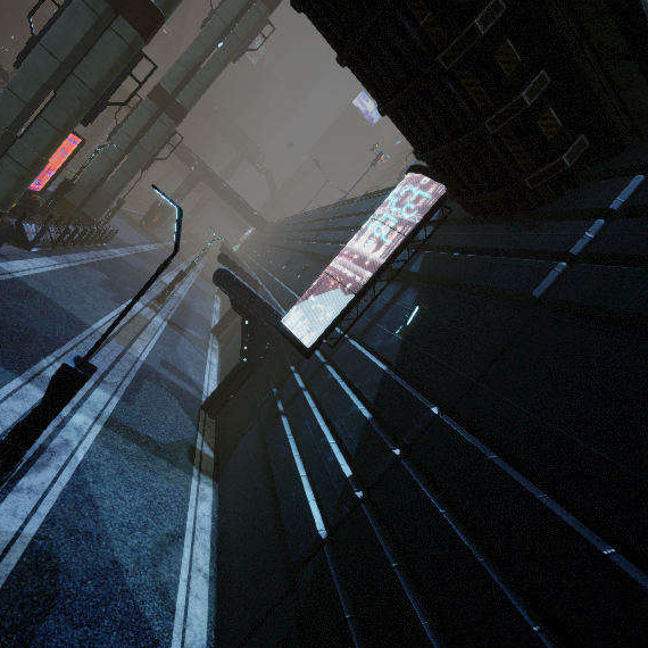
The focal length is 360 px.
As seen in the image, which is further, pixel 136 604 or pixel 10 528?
pixel 136 604

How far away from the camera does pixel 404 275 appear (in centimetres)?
1042

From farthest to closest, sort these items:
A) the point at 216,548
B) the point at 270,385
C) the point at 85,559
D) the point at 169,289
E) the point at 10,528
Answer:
the point at 169,289 → the point at 270,385 → the point at 216,548 → the point at 85,559 → the point at 10,528

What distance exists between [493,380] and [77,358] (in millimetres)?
6946

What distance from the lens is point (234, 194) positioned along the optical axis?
5586cm

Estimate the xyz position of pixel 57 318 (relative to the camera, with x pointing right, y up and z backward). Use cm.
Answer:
(-898, 17, -1192)

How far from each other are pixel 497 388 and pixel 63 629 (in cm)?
726

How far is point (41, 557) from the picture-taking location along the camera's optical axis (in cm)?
561

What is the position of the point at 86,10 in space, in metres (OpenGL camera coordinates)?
(-7.92, 10.45, -11.93)

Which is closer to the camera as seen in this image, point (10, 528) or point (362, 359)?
point (10, 528)

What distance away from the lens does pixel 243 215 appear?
57.4 m

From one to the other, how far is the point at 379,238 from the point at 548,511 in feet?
36.1

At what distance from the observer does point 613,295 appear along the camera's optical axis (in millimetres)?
5003

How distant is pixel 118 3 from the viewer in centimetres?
1237

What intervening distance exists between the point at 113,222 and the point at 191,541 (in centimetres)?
3337

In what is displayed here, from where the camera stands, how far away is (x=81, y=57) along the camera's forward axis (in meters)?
12.7

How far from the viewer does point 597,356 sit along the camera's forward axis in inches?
191

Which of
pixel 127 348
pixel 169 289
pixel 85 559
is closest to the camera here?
pixel 85 559

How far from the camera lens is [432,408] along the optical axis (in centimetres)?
611

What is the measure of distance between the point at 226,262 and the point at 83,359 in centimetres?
1943

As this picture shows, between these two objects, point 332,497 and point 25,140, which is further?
point 25,140

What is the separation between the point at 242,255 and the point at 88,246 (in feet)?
123

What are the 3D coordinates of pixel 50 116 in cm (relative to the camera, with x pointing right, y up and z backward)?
(-950, 720, -1234)
